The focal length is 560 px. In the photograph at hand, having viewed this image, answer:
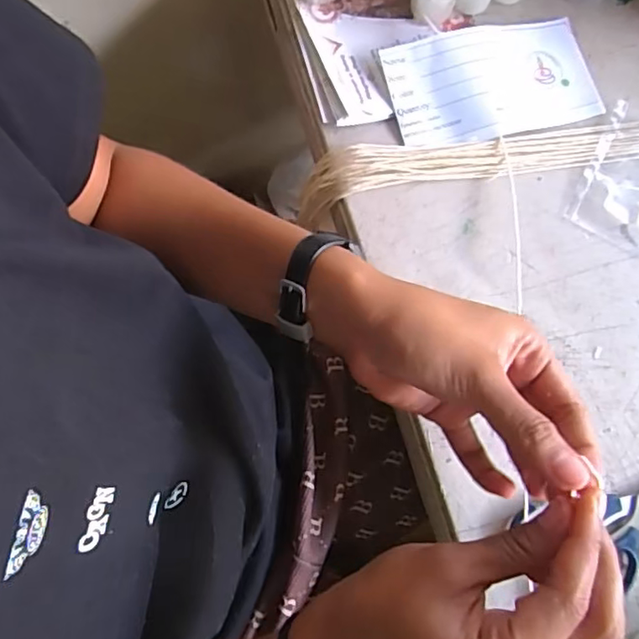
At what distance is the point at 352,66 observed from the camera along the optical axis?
456 millimetres

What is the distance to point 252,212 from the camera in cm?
32.2

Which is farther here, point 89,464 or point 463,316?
point 463,316

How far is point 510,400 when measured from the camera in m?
0.236

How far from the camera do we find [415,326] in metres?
0.253

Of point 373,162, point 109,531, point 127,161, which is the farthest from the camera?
point 373,162

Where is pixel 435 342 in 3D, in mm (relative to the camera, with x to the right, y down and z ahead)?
(52, 10, 249)

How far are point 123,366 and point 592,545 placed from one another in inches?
8.24

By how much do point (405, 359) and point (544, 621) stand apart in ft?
0.383

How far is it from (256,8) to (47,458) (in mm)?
528

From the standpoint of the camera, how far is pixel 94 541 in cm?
24.5

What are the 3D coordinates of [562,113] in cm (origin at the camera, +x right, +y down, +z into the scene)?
(20.0, -16.9, 45.2)

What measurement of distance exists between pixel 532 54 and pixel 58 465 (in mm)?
458

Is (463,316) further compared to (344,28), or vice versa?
(344,28)

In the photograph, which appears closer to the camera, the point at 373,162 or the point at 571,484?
the point at 571,484

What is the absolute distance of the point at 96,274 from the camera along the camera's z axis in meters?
0.243

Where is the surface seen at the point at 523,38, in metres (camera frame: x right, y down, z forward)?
(0.170, -0.233, 0.459)

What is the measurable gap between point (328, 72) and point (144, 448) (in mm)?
332

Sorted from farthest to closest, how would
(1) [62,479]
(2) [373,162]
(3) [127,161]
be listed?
(2) [373,162]
(3) [127,161]
(1) [62,479]

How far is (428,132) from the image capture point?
0.446m

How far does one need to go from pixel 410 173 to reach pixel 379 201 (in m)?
0.033

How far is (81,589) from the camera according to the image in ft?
0.792

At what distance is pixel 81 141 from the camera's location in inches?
12.93
